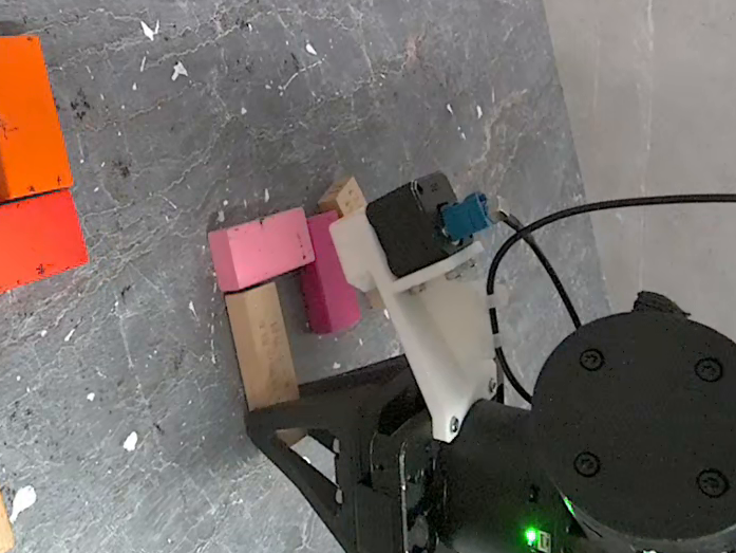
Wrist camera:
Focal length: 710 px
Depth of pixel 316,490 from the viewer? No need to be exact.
32 centimeters.
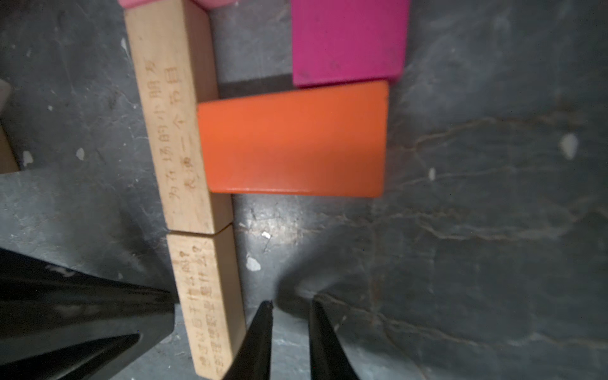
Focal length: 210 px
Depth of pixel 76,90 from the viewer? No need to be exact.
11 centimeters.
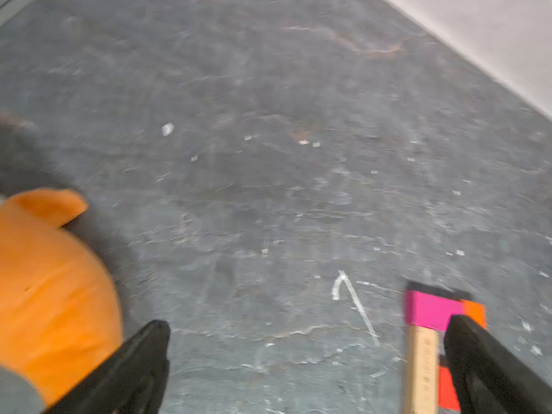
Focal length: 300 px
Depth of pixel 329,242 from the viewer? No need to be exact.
29 centimeters.
